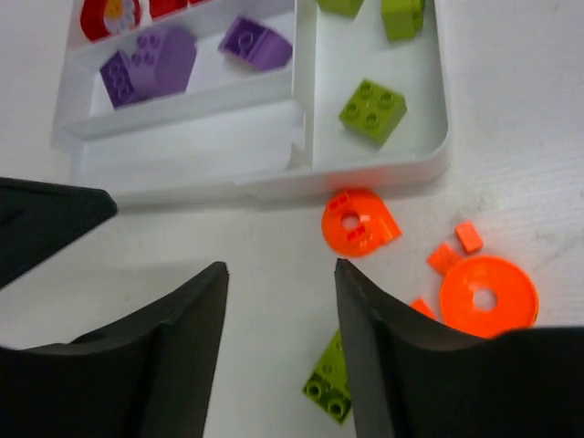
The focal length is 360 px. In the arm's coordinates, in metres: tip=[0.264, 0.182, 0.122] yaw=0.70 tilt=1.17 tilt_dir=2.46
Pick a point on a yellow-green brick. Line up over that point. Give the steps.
Yellow-green brick: pixel (402, 15)
Spot straight below the gripper: (351, 285)
Error right in the image ≈ 0.053 m
Error up in the image ≈ 0.168 m
Image right, in the arm's axes = (cos(yaw), sin(yaw)) = (cos(0.70), sin(0.70)) = (0.765, 0.644)
Image up, in the arm's axes = (-sin(yaw), cos(yaw)) = (-0.644, 0.765)
Move = error right × image right + error up × image up = 0.053 × (0.765, 0.644) + 0.168 × (-0.644, 0.765) = (-0.068, 0.163) m
Goal = tip + move = (0.264, 0.182) + (-0.068, 0.163) = (0.196, 0.345) m
Distance to move = √((-0.068)² + 0.163²) = 0.177 m
Lined up before moving (within 0.02 m)? 0.177 ≥ 0.02, so no
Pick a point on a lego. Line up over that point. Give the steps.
Lego: pixel (376, 109)
Spot straight below the gripper: (351, 285)
Error right in the image ≈ 0.030 m
Error up in the image ≈ 0.109 m
Image right, in the arm's axes = (cos(yaw), sin(yaw)) = (cos(0.70), sin(0.70)) = (0.765, 0.644)
Image up, in the arm's axes = (-sin(yaw), cos(yaw)) = (-0.644, 0.765)
Move = error right × image right + error up × image up = 0.030 × (0.765, 0.644) + 0.109 × (-0.644, 0.765) = (-0.047, 0.103) m
Goal = tip + move = (0.264, 0.182) + (-0.047, 0.103) = (0.217, 0.285) m
Distance to move = √((-0.047)² + 0.103²) = 0.113 m
Lined up before moving (within 0.02 m)? 0.113 ≥ 0.02, so no
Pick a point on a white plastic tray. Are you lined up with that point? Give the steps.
White plastic tray: pixel (246, 132)
Spot straight below the gripper: (351, 285)
Error right in the image ≈ -0.077 m
Error up in the image ≈ 0.125 m
Image right, in the arm's axes = (cos(yaw), sin(yaw)) = (cos(0.70), sin(0.70)) = (0.765, 0.644)
Image up, in the arm's axes = (-sin(yaw), cos(yaw)) = (-0.644, 0.765)
Move = error right × image right + error up × image up = -0.077 × (0.765, 0.644) + 0.125 × (-0.644, 0.765) = (-0.139, 0.046) m
Goal = tip + move = (0.264, 0.182) + (-0.139, 0.046) = (0.125, 0.228) m
Distance to move = √((-0.139)² + 0.046²) = 0.146 m
Lined up (within 0.02 m)? 0.146 ≥ 0.02, so no
